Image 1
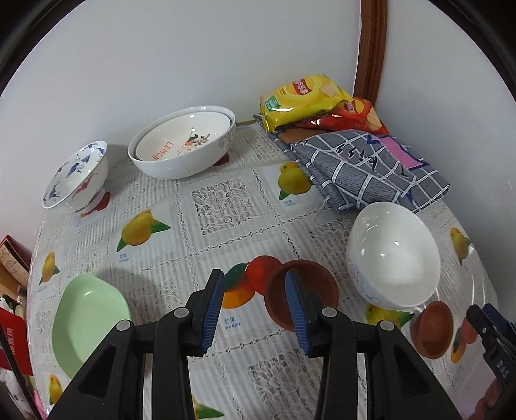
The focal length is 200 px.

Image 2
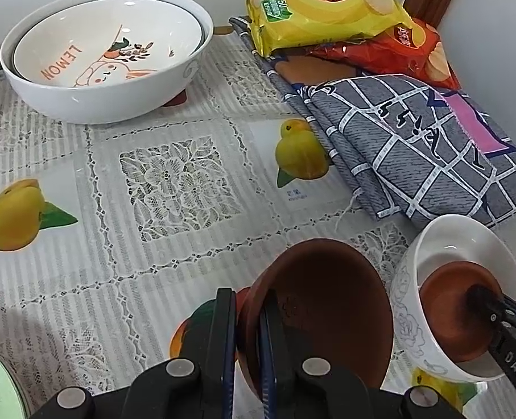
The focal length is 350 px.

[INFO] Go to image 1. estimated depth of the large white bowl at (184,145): 14 inches
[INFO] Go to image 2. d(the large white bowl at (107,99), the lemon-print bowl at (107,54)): 5 inches
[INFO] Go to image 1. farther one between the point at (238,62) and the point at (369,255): the point at (238,62)
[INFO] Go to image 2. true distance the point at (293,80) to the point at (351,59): 4 inches
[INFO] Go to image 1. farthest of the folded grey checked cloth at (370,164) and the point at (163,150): the point at (163,150)
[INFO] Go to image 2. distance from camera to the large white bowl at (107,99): 9 inches
